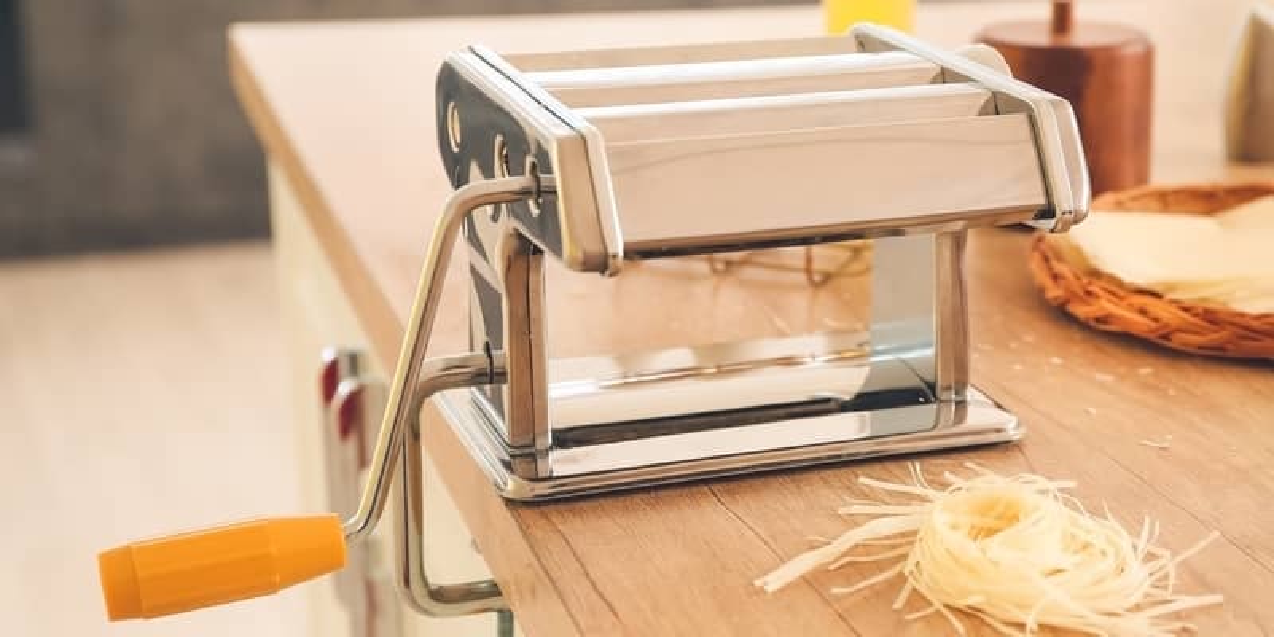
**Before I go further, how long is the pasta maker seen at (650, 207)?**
40.0 cm

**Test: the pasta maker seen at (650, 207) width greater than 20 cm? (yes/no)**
no

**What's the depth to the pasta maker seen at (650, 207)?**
90.2 cm

